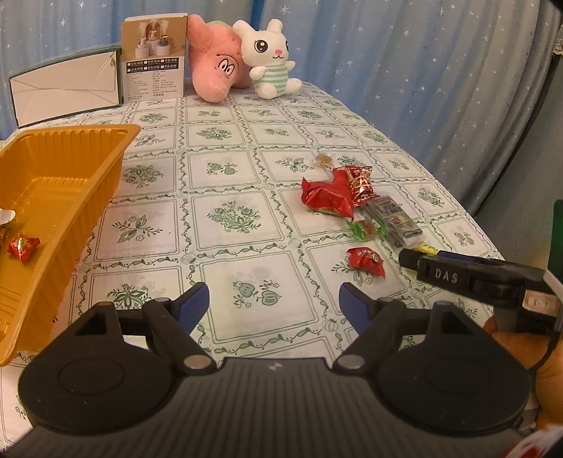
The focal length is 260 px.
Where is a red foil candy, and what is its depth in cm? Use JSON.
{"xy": [362, 258], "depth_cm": 23.7}
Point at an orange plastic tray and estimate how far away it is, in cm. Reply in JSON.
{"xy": [59, 175], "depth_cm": 26.0}
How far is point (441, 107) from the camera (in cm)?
83.5
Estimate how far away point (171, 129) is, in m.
0.38
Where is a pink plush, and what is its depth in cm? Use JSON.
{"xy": [217, 67], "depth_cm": 46.4}
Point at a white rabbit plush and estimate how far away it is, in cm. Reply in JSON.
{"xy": [264, 48], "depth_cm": 45.0}
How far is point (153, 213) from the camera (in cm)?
25.4
